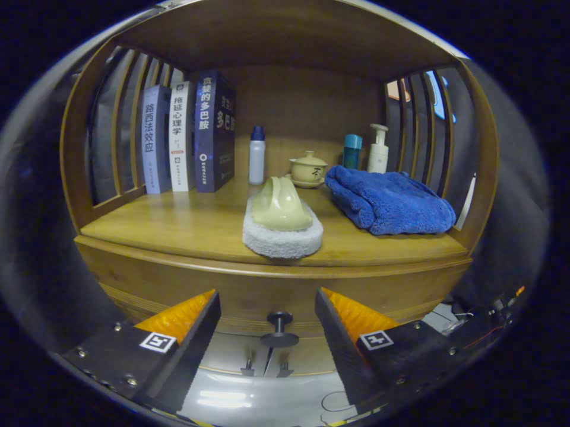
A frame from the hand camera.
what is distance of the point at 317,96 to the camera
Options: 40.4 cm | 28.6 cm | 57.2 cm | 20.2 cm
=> 40.4 cm
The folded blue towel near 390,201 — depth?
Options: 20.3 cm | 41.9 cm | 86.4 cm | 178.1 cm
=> 20.3 cm
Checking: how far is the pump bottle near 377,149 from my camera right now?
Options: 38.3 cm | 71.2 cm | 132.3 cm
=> 38.3 cm
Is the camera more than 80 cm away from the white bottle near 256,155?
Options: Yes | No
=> No
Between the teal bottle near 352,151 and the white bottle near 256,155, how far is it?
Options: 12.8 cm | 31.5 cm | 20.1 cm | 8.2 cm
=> 20.1 cm
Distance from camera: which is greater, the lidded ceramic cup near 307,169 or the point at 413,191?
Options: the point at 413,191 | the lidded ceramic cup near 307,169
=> the lidded ceramic cup near 307,169
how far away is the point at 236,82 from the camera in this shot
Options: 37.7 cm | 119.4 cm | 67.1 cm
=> 37.7 cm
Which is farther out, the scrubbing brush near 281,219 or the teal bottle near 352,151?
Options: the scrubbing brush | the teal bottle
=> the teal bottle
